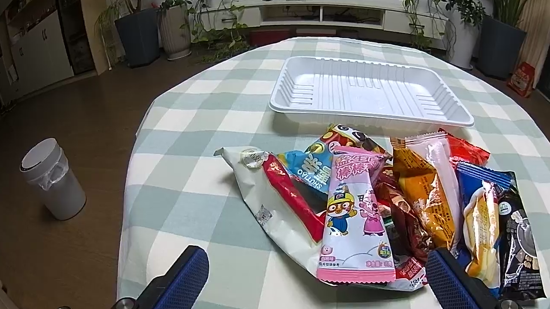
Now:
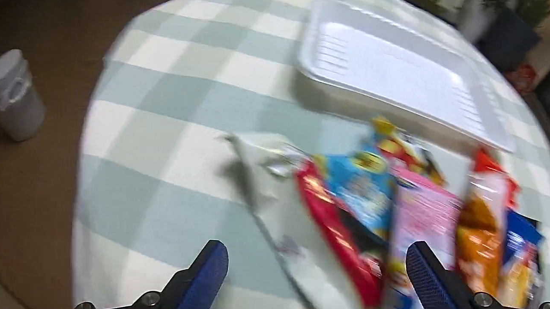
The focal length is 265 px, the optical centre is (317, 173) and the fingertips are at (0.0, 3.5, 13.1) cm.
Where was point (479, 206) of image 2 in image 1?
[408, 156]
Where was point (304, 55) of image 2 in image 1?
[273, 99]
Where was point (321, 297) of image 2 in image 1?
[287, 241]
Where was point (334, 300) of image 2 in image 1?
[295, 241]
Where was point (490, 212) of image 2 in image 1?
[422, 159]
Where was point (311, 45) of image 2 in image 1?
[277, 91]
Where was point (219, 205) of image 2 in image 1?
[220, 199]
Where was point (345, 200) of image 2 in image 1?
[299, 174]
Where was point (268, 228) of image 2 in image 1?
[251, 206]
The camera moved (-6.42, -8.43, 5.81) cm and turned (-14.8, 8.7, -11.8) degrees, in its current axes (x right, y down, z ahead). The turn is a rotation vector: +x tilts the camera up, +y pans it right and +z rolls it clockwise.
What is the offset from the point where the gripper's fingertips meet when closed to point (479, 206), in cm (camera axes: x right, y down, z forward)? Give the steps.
Match in image 1: (408, 156)
Lens distortion: noticeable, but triangulation still works here
Without the rotation = (408, 156) rotated by (14.8, -8.7, 11.8) degrees = (376, 102)
Disparity in y = 102 - 206 = -104 px
Pixels from centre = 102 - 173 = -71 px
Depth = (focal length * move down - pixels from centre * move ahead) / disparity = (265 * (-8.43) - (-71) * 5.81) / (-104) = (-2233.95 - (-412.51)) / (-104) = -1821.44 / (-104) = 17.5 cm
Right of the camera: about 12.4 cm
Down from the camera: about 2.5 cm
Offset = (right, down, depth) - fingertips = (12.4, 2.5, 17.5) - (0.0, 3.5, 13.1) = (12.4, -1.0, 4.4) cm
Between the fingers? no
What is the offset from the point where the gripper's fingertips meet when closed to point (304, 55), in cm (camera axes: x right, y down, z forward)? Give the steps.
Match in image 1: (273, 99)
Lens distortion: small
Without the rotation = (273, 99) rotated by (14.8, -8.7, 11.8) degrees = (249, 0)
Disparity in x = 249 - 304 = -55 px
Pixels from centre = 249 - 317 = -68 px
Depth = (focal length * move right - pixels from centre * move ahead) / disparity = (265 * (-6.42) - (-68) * 5.81) / (-55) = (-1701.3 - (-395.08)) / (-55) = -1306.22 / (-55) = 23.7 cm
Right of the camera: about -1.3 cm
Down from the camera: about -11.3 cm
Offset = (right, down, depth) - fingertips = (-1.3, -11.3, 23.7) - (0.0, 3.5, 13.1) = (-1.3, -14.8, 10.6) cm
Between the fingers? no
